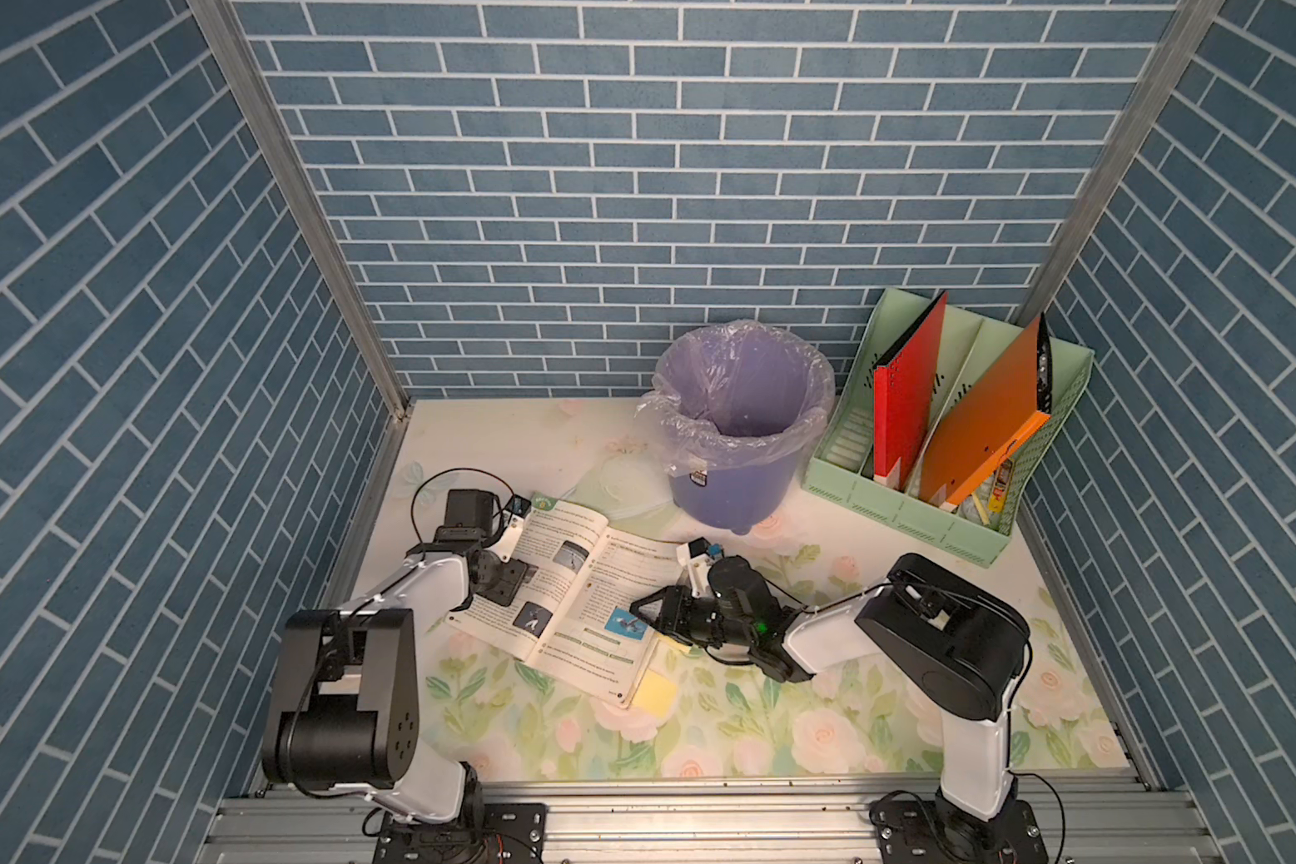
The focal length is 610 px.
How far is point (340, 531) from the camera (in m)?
1.06
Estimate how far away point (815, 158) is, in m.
0.90
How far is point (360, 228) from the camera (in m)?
0.98
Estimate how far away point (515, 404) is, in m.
1.24
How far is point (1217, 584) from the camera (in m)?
0.74
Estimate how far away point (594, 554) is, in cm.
99.8
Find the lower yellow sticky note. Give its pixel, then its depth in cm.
(656, 695), 86.5 cm
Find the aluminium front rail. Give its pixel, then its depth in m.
(712, 863), 0.741 m
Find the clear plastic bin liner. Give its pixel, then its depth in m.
(728, 393), 1.025 m
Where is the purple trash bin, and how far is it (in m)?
(737, 404), 1.045 m
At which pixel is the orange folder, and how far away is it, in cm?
(1010, 399), 80.1 cm
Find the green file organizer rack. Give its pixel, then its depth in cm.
(963, 347), 102.8 cm
